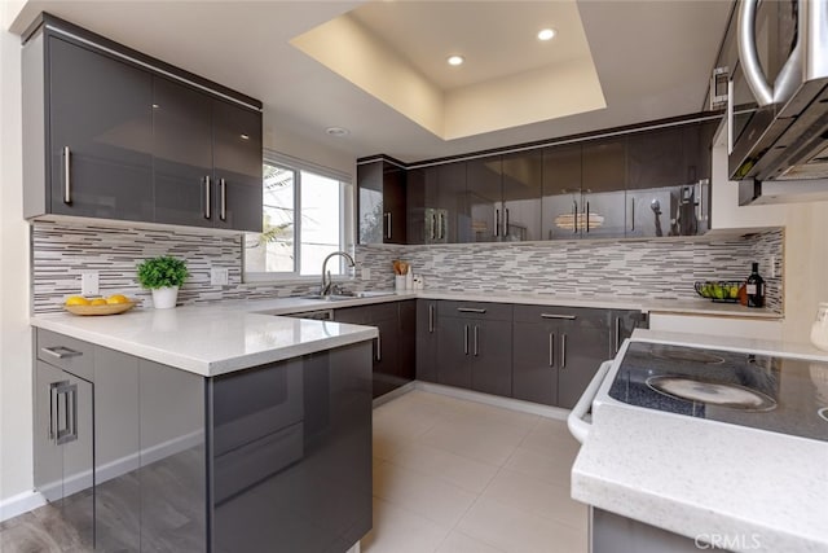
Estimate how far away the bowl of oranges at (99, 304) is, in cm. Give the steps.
Endpoints: (63, 305), (136, 304)
Real span ≈ 34.8 cm
Span in pixels = √((136 - 63)² + (305 - 304)²) = 73 px
Focal length ≈ 380 px
Distance = focal length × real span / span in pixels = 380 × 34.8 / 73 = 181.2 cm
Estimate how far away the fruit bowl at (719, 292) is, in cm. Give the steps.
Endpoints: (693, 286), (743, 286)
Real span ≈ 35.8 cm
Span in pixels = 743 - 693 = 50 px
Distance = focal length × real span / span in pixels = 380 × 35.8 / 50 = 272.1 cm
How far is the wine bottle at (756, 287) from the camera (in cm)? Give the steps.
Endpoints: (755, 261), (755, 307)
Real span ≈ 30.1 cm
Span in pixels = 307 - 261 = 46 px
Distance = focal length × real span / span in pixels = 380 × 30.1 / 46 = 248.7 cm
